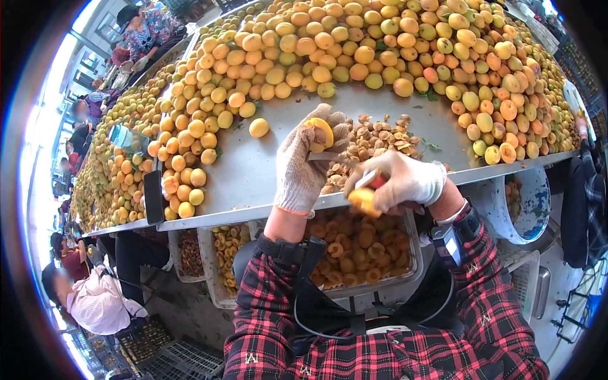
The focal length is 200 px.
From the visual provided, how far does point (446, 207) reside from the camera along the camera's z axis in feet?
0.756

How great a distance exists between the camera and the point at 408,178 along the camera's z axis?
21.3 cm

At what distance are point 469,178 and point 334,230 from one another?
41.0 centimetres

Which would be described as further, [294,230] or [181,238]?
[181,238]

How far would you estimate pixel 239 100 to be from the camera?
43.7 cm

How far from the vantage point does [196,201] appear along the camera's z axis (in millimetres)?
451

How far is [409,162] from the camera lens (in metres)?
0.227

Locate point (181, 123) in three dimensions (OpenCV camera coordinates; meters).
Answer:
(-0.436, -0.220, 0.463)

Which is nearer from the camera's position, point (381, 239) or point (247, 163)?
point (247, 163)

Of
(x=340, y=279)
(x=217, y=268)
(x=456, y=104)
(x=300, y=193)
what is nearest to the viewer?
(x=300, y=193)

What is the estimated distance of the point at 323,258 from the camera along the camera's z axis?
22.29 inches

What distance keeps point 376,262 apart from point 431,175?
372 millimetres

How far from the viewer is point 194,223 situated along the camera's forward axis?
0.409 m

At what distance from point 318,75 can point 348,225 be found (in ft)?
1.425

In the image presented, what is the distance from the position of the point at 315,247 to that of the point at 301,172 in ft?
0.405

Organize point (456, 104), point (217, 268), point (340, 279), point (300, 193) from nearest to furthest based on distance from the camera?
point (300, 193) → point (456, 104) → point (340, 279) → point (217, 268)

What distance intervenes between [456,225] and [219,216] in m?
0.447

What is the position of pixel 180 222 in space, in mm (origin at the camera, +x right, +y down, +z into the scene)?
(-376, 76, 419)

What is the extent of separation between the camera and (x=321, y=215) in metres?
0.698

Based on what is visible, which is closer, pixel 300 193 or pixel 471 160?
pixel 300 193

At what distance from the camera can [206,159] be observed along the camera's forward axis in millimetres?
463

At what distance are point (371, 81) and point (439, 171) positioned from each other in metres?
0.321

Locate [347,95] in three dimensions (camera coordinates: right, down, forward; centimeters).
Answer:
(6.8, -25.7, 45.8)
